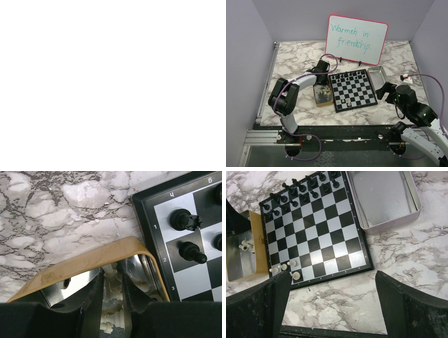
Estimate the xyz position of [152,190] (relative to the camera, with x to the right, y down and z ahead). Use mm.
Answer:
(33, -51, 121)

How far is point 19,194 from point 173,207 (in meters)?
0.13

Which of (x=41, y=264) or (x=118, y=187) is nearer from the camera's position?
(x=118, y=187)

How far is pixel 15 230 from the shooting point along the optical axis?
147mm

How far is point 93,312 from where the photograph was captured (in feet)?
0.33

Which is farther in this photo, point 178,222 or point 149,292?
point 149,292

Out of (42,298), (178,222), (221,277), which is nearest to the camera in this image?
(178,222)

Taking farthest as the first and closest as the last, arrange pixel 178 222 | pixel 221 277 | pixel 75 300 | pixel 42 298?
pixel 42 298, pixel 221 277, pixel 178 222, pixel 75 300

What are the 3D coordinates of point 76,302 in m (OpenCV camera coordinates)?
(-0.017, 0.024, 0.078)

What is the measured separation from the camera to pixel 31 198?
13.9 cm

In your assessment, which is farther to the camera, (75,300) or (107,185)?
(107,185)

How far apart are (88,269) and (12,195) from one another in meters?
0.10

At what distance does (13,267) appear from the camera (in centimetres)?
15.9

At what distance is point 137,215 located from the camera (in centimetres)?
13.3

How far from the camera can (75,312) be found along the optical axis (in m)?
0.06

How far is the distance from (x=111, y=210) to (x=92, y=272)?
0.06 metres

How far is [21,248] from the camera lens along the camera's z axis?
0.15m

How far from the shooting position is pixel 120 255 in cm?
10.4

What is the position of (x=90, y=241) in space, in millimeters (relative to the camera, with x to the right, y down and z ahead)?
(-20, -12, 150)

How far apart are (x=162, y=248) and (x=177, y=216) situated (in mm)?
29

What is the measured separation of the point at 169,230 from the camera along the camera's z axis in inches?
5.12

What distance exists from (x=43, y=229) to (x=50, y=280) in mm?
56

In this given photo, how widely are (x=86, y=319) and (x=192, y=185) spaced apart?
123 mm
